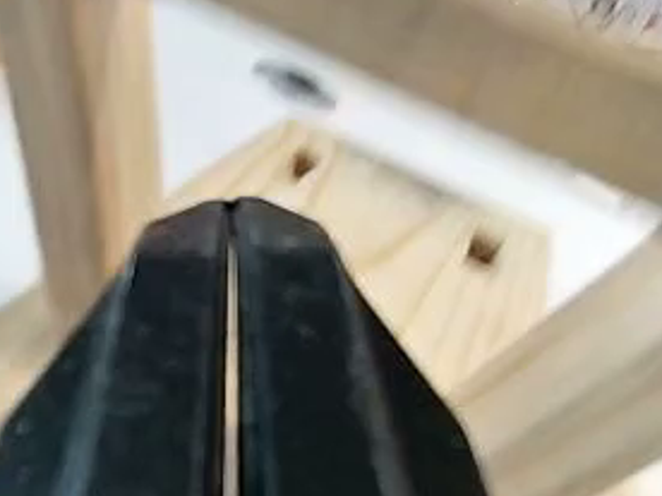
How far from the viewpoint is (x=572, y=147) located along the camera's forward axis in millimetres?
109

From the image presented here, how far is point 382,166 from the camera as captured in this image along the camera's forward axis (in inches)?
12.74

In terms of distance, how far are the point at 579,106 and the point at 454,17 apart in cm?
2.1

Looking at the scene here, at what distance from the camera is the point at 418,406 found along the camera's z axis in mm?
66

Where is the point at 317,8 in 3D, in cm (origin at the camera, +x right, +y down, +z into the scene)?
(-0.2, -3.5, 10.6)

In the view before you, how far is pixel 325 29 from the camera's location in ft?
0.35

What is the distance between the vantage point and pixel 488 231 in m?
0.32

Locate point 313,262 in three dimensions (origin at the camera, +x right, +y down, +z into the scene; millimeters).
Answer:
(-2, 1, 76)

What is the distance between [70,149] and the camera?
125 millimetres

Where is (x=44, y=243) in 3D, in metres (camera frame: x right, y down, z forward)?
(-0.057, -0.001, 0.140)

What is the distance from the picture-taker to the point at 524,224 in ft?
1.12

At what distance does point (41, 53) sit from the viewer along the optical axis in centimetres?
11.3

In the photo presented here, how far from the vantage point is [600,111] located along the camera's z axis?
10.7 centimetres
